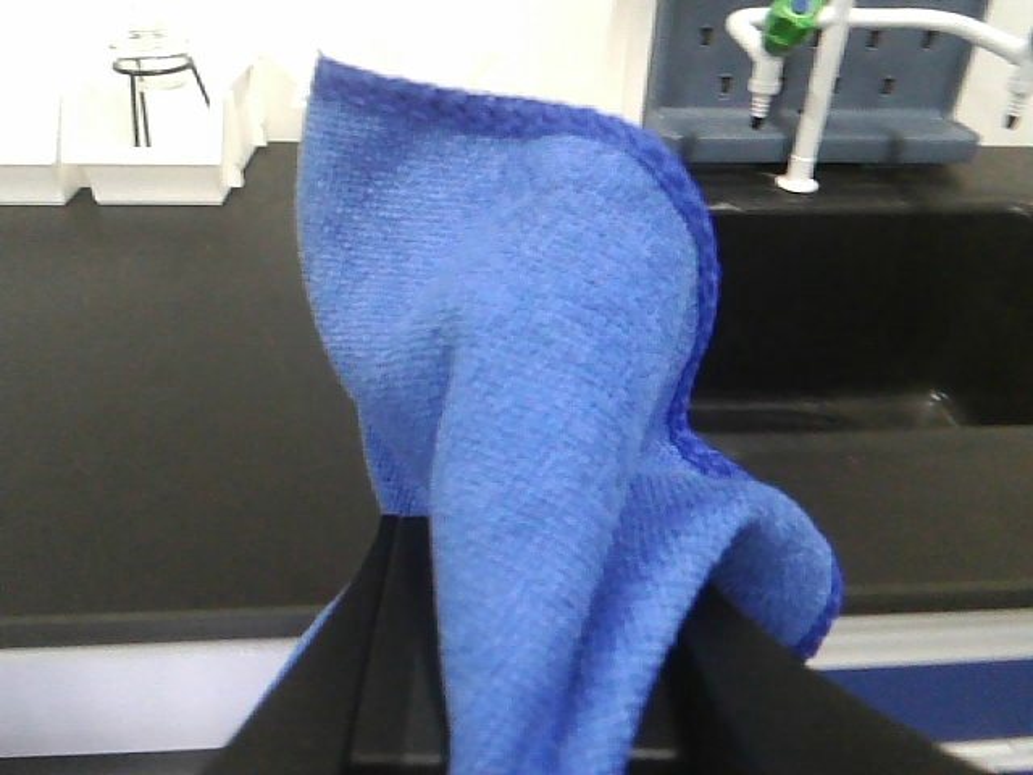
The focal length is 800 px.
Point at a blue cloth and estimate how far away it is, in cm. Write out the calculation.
Pixel: (510, 265)
Opposite edges: (470, 93), (650, 687)
Size in the image = √((650 − 470)² + (687 − 93)²) = 621 px
Real size ≈ 7.5 cm
Depth = focal length × real size / size in the image = 800 × 7.5 / 621 = 9.7 cm
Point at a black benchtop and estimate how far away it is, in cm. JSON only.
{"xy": [188, 499], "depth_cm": 47.9}
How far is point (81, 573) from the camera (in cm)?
43.1
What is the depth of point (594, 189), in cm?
10.4
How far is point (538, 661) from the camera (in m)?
0.08
